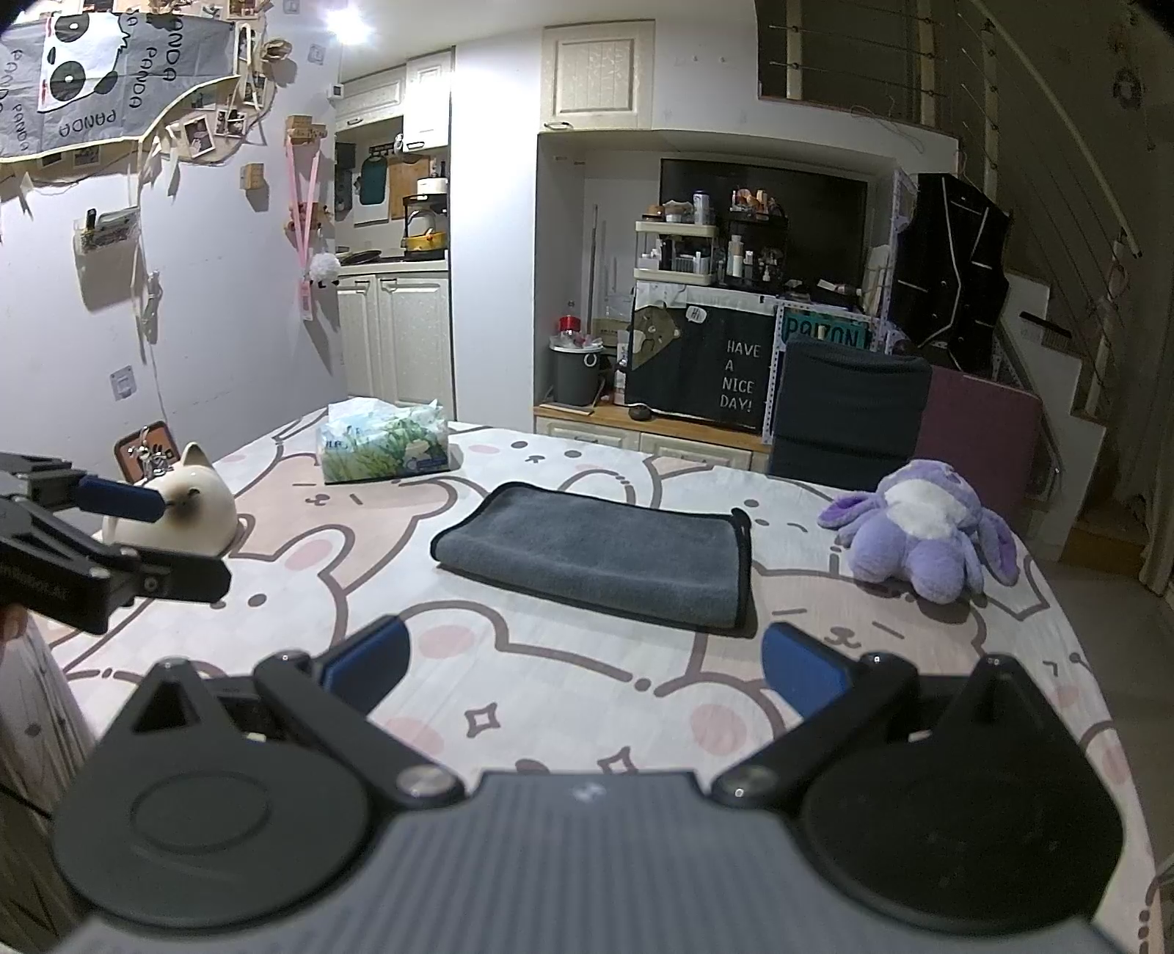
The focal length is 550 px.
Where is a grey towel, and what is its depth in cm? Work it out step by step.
Position in the image: (601, 555)
Edges: (438, 534), (748, 572)
Size in pixels = sqrt((748 - 438)**2 + (572 - 534)**2) = 312 px
Physical size ~ 31.1 cm
Depth = focal length * physical size / size in pixels = 550 * 31.1 / 312 = 54.8 cm
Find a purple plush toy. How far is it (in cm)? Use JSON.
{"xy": [923, 521], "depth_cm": 50.2}
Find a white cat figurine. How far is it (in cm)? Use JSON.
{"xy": [197, 521], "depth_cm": 48.4}
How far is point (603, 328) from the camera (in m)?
2.648
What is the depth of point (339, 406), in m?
0.708
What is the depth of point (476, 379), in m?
2.541
